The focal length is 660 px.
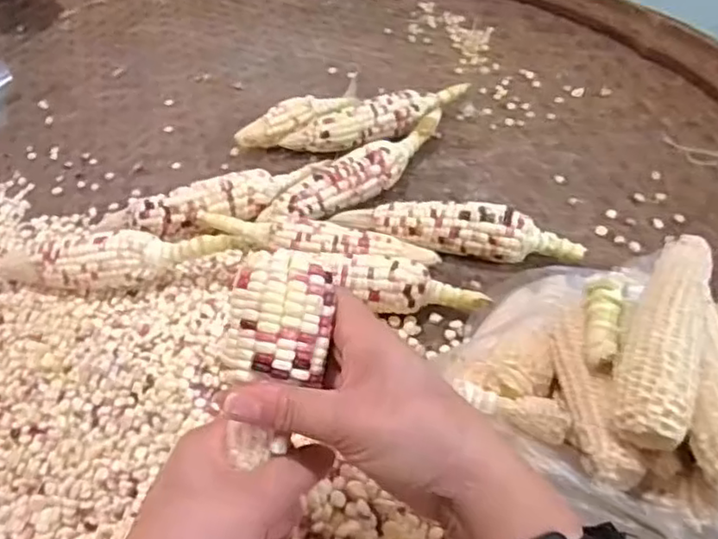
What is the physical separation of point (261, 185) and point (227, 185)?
3.4cm

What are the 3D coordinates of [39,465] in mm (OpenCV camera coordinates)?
(-236, 144, 463)

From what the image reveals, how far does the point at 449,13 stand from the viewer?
1.008 metres

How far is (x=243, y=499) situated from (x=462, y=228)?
1.248 feet

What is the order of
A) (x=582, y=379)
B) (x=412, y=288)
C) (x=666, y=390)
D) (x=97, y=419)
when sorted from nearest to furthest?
1. (x=666, y=390)
2. (x=582, y=379)
3. (x=97, y=419)
4. (x=412, y=288)

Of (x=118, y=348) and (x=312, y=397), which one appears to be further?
(x=118, y=348)

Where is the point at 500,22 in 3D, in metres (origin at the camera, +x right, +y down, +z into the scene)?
(0.198, -0.357, 0.976)

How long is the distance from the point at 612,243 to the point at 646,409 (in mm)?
342

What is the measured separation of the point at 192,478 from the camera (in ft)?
0.982

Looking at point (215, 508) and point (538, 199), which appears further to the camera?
point (538, 199)

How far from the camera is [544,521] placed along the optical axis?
0.280 m

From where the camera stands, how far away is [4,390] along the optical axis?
0.503 m

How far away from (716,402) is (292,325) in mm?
222

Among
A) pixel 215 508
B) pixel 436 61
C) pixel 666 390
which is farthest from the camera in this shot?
pixel 436 61

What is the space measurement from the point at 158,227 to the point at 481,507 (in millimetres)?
434

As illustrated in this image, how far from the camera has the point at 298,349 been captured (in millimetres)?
318

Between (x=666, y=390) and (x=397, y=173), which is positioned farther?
(x=397, y=173)

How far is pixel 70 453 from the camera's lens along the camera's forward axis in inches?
18.43

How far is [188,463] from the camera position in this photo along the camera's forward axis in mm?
309

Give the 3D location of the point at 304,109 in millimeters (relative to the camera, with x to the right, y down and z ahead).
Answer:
(-66, -185, 753)

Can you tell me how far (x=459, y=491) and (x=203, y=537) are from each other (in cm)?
11.2

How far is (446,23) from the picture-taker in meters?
0.991

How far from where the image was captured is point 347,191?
66.3 cm
